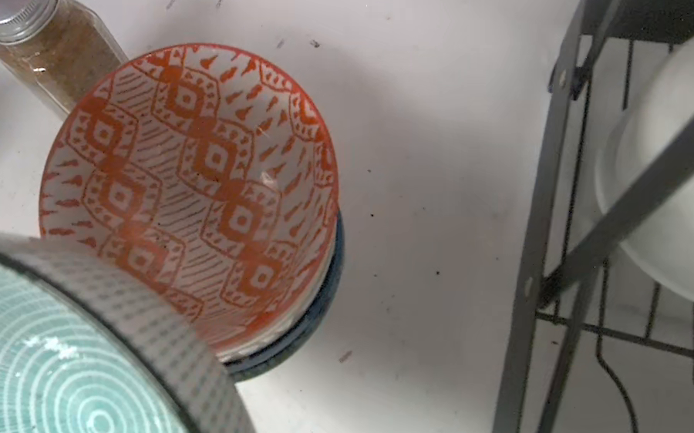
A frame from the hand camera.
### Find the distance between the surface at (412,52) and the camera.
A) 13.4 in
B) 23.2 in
A

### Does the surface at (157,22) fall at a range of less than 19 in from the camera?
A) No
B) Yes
B

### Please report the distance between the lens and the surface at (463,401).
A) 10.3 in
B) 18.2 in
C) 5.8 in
A

